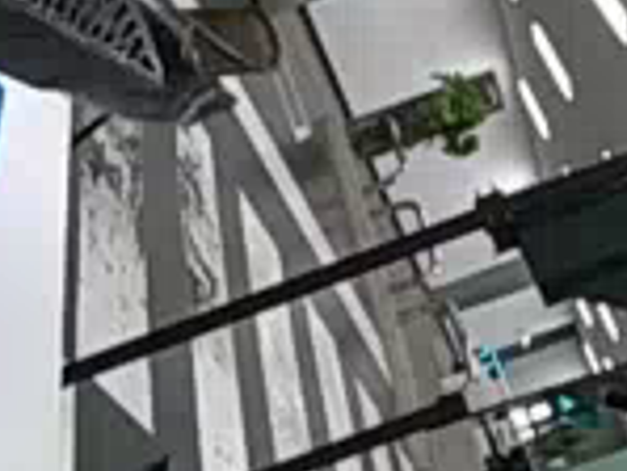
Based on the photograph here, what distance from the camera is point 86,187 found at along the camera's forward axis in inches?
125.02

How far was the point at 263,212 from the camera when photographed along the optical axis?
5.629m

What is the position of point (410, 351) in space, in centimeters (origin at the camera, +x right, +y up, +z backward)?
(92.2, -108.5, -848.2)

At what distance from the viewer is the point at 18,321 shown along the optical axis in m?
0.656

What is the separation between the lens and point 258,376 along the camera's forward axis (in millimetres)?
4042

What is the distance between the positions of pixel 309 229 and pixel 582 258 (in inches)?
192.92

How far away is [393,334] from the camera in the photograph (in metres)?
8.336

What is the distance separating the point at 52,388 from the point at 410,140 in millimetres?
7864

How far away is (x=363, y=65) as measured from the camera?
27.667 ft

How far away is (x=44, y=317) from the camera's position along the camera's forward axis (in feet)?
2.274

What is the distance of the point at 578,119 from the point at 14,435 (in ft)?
25.548

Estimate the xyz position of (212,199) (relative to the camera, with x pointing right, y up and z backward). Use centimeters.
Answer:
(-46.1, 16.6, -459.2)

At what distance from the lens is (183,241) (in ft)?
12.810

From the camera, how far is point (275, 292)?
83.38 inches

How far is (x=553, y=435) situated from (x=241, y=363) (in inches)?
202.05

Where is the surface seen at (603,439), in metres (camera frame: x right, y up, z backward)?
(2.679, -1.889, -8.052)
